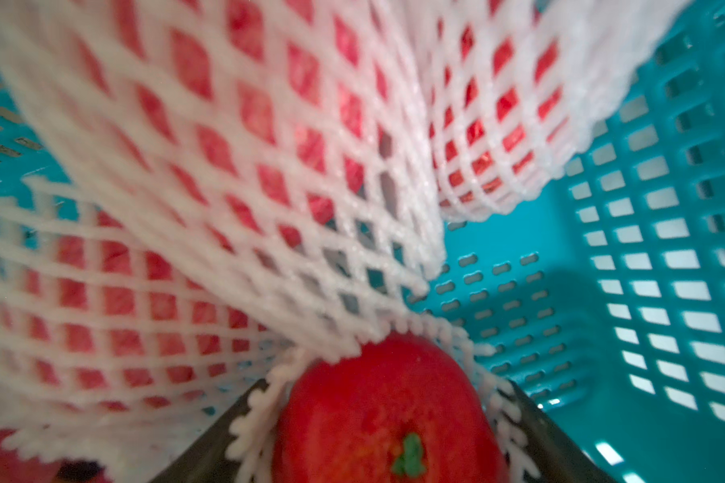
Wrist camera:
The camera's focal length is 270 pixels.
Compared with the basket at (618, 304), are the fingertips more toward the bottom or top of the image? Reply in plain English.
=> The fingertips are closer to the bottom edge than the basket at (618, 304).
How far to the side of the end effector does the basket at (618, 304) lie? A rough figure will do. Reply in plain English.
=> The left/right gap between the gripper fingers and the basket at (618, 304) measures 11 centimetres to the right.
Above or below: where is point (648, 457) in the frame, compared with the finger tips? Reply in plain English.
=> In the frame, point (648, 457) is below the finger tips.
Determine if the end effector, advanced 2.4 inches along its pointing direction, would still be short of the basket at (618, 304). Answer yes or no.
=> no
